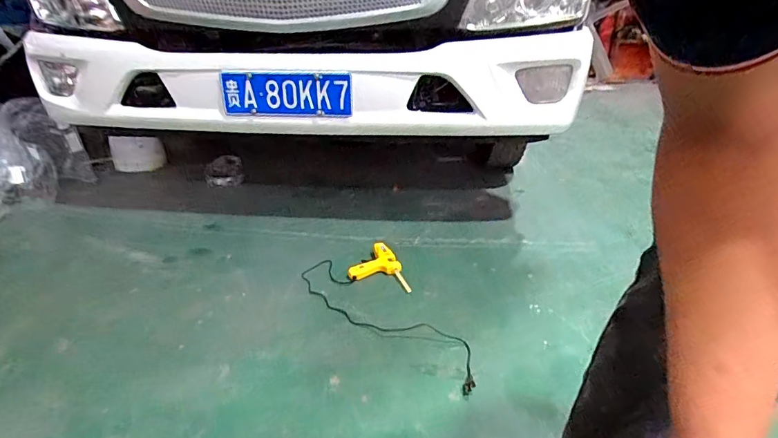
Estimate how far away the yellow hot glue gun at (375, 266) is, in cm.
136.9
